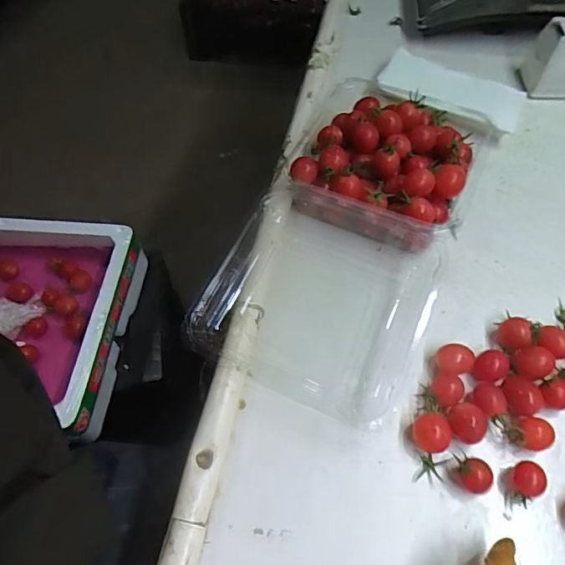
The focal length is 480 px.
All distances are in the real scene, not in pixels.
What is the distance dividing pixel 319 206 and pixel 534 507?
0.972ft

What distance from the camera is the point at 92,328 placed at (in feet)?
1.93

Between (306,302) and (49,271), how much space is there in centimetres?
44.6

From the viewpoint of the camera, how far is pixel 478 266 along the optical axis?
1.484 feet

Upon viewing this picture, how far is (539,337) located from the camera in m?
0.39

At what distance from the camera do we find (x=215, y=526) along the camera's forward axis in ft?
1.13

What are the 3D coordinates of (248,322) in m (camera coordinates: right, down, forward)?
(-0.029, 0.034, 0.408)

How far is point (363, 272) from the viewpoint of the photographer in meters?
0.45

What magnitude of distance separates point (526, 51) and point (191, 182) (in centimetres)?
128.6

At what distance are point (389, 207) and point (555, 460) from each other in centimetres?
24.4

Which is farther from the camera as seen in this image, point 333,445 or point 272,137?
point 272,137

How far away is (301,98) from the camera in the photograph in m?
0.56

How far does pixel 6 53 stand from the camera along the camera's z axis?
4.924 ft

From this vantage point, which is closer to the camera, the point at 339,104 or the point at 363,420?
the point at 363,420

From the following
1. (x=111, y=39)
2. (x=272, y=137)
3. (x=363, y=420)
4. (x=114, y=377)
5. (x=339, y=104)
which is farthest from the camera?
(x=272, y=137)

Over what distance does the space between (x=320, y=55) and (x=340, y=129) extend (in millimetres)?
158

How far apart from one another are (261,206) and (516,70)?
0.39 meters

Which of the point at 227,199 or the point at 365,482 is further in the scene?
the point at 227,199

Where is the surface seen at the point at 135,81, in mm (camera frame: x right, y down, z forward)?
(-464, -637, 1505)

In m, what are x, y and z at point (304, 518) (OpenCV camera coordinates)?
(0.016, 0.172, 0.347)

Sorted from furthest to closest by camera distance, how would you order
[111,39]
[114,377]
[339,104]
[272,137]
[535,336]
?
[272,137], [111,39], [114,377], [339,104], [535,336]

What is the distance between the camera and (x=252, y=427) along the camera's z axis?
382mm

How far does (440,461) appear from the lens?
1.180 feet
